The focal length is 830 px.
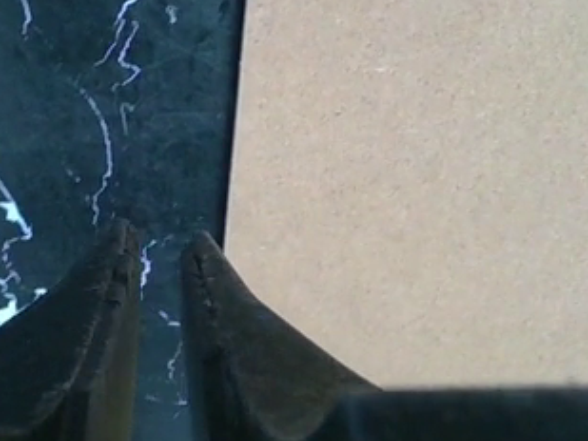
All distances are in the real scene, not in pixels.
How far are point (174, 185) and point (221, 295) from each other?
9.8 cm

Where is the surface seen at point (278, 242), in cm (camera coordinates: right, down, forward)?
(-0.5, 0.5, 21.7)

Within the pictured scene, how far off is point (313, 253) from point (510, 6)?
0.263 ft

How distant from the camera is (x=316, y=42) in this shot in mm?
179

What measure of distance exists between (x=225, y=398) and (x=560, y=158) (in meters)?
0.160

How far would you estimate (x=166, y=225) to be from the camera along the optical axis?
0.212 m

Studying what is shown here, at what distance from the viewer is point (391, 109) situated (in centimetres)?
19.6

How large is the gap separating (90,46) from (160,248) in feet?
0.212

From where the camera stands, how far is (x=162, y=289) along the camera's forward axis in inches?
8.99

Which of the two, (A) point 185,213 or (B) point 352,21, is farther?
(A) point 185,213

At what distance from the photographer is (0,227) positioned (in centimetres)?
20.2

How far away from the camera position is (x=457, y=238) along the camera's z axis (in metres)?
0.230

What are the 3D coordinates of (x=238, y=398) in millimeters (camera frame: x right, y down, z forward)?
(-5, 15, 73)

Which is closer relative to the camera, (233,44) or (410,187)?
(233,44)

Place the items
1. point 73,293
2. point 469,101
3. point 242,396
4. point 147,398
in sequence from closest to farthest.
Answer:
point 242,396, point 73,293, point 469,101, point 147,398

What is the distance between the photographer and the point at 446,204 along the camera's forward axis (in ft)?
0.723

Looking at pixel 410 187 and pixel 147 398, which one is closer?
pixel 410 187

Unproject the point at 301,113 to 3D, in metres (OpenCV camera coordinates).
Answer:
(0.001, -0.025, 0.191)

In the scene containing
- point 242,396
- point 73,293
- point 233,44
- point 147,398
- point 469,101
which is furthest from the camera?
point 147,398

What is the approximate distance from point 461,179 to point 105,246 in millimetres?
113

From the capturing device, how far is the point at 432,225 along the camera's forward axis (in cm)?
22.5

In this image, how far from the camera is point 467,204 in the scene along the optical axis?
0.222 meters

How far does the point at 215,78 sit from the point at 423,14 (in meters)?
0.047
